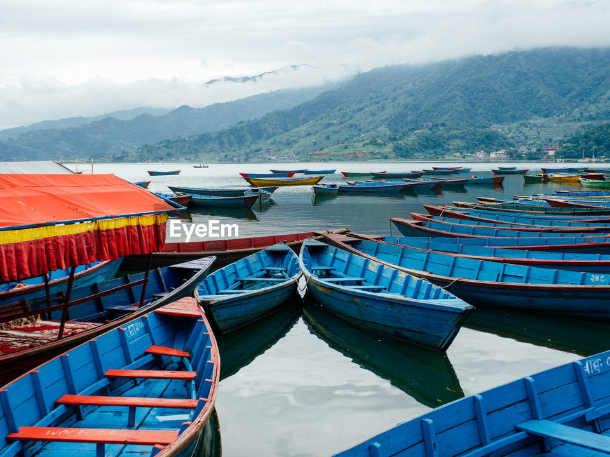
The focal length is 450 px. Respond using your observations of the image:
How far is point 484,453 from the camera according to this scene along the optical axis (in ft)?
16.6

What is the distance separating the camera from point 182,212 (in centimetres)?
3916

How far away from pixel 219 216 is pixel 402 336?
27.8m

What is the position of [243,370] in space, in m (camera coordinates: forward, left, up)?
(9.50, 1.32, -3.01)

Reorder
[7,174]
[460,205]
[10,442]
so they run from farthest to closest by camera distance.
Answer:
[460,205] → [7,174] → [10,442]

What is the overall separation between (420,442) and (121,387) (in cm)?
475

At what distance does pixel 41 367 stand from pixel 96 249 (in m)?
2.20

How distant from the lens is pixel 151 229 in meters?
8.60

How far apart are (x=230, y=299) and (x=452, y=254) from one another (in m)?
8.01

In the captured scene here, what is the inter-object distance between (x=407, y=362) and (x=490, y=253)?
6.30 metres

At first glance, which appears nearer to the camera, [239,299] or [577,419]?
[577,419]

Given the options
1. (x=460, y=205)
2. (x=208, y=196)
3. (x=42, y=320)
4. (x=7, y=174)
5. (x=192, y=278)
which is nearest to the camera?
(x=7, y=174)

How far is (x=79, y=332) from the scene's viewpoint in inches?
312

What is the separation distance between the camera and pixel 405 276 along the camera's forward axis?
1139 centimetres

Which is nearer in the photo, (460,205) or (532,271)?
(532,271)

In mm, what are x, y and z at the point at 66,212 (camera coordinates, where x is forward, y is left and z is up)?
(7100, 3880, 263)

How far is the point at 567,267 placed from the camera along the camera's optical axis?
43.4ft

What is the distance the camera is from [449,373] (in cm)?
917

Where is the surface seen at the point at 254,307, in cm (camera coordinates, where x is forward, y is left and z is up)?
(1111, 126, -196)

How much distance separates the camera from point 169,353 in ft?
24.7

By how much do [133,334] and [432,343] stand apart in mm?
5909

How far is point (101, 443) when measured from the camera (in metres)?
5.05

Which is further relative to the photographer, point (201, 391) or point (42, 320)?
point (42, 320)
